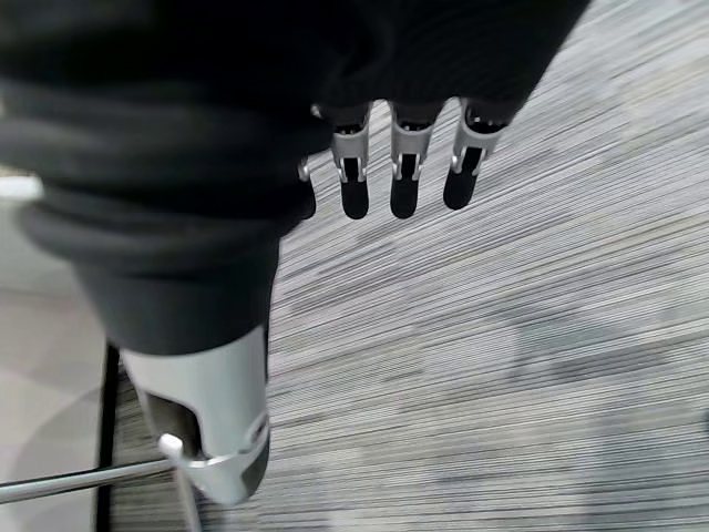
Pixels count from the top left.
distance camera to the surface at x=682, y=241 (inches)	18
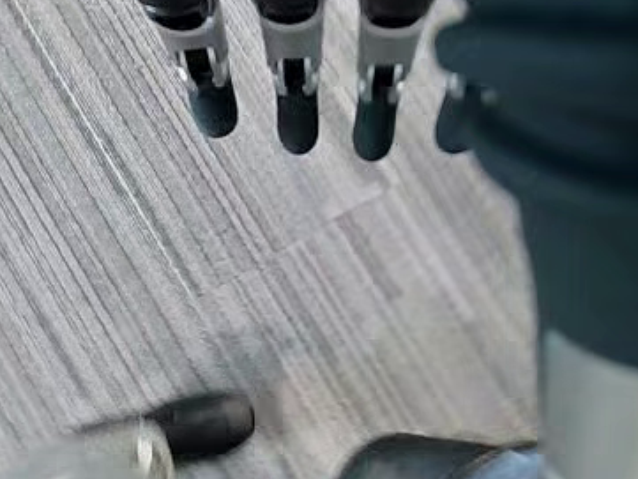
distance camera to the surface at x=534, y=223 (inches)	2
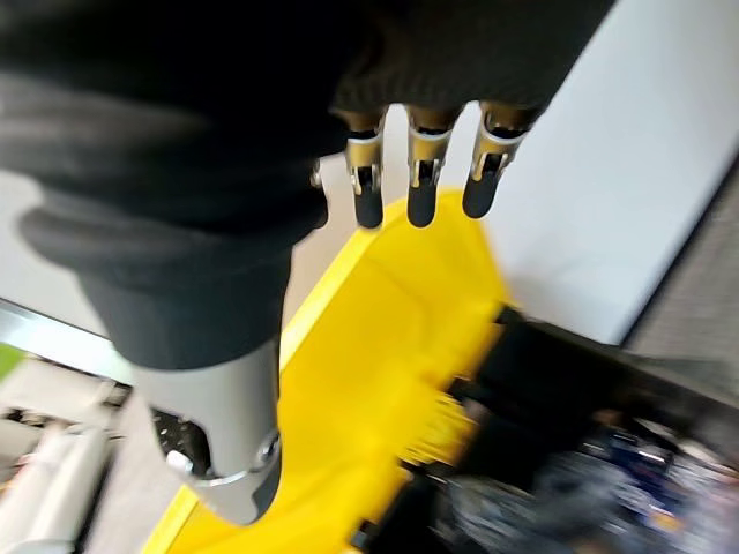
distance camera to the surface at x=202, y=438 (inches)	3
